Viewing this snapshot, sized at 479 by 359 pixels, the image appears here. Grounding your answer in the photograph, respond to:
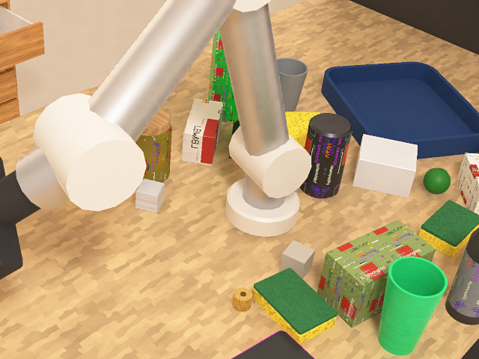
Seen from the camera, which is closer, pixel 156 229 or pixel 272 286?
pixel 272 286

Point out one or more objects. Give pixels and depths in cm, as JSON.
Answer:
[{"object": "sponge", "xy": [294, 305], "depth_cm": 96.5}, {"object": "tray", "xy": [403, 107], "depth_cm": 143.5}]

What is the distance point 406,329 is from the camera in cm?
91.5

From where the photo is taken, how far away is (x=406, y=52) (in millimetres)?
1628

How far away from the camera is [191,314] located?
97.0 cm

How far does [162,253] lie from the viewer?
1.05 metres

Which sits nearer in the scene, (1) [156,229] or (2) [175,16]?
(2) [175,16]

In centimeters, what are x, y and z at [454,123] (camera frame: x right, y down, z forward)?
(39.9, -10.5, 140.8)

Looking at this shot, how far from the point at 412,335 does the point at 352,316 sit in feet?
0.27

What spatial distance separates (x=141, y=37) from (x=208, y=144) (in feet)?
1.43

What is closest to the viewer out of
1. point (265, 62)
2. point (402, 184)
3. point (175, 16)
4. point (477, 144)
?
point (175, 16)

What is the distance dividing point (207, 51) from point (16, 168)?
32.91 inches

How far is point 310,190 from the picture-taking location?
1181 mm

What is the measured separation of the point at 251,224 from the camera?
1.09 metres

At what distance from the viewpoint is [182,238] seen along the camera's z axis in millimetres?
1084

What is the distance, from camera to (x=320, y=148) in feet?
3.71

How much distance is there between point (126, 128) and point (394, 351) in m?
0.45

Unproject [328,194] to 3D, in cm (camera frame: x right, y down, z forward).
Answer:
(13.8, 2.4, 118.2)
